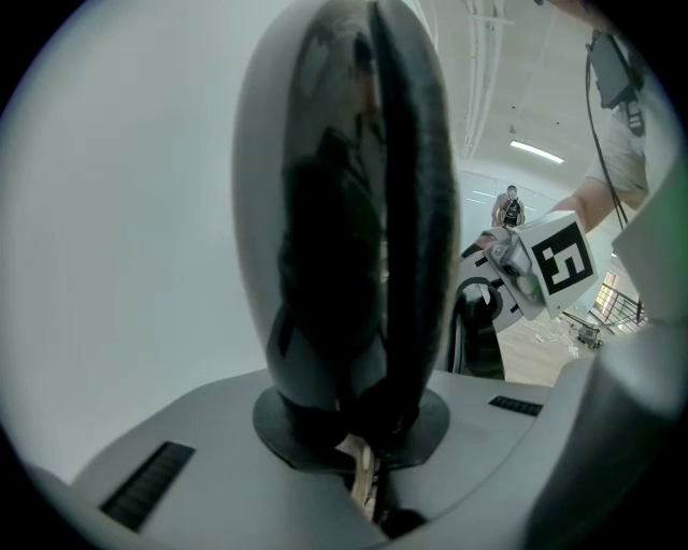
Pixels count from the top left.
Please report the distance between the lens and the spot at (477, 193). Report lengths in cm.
288.8 centimeters

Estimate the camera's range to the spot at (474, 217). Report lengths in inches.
121.6 inches

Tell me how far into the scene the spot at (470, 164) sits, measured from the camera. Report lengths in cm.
276.0 centimeters

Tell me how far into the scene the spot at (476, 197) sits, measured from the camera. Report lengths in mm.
2927 millimeters

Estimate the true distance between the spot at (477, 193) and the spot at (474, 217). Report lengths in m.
0.562 meters

